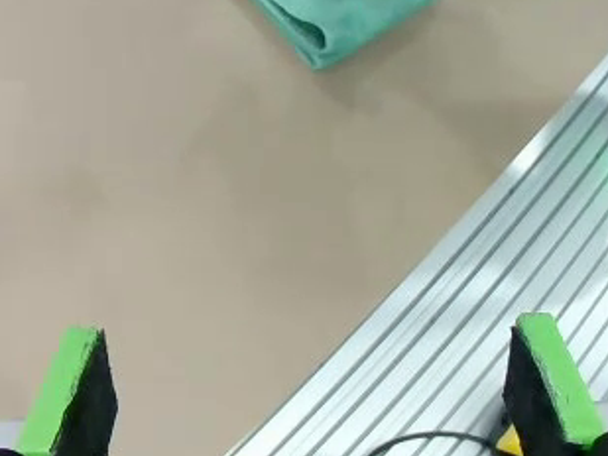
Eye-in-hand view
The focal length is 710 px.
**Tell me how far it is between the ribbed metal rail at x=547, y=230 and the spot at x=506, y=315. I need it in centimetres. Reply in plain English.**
Straight line: 12.4 cm.

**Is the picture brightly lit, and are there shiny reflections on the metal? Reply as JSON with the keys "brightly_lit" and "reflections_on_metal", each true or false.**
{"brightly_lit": true, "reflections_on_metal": true}

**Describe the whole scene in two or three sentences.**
A plain tan surface fills much of the view, with part of a folded green cloth at the top edge. A silvery ribbed metal surface runs diagonally across the lower right. Two dark gripper fingers with bright green parts show at the bottom left and bottom right, and a dark cable lies near the bottom edge.

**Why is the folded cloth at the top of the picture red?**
The cloth at the top is green, not red.

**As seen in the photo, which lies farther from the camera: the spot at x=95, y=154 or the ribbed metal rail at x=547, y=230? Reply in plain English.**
The ribbed metal rail at x=547, y=230, I'd say.

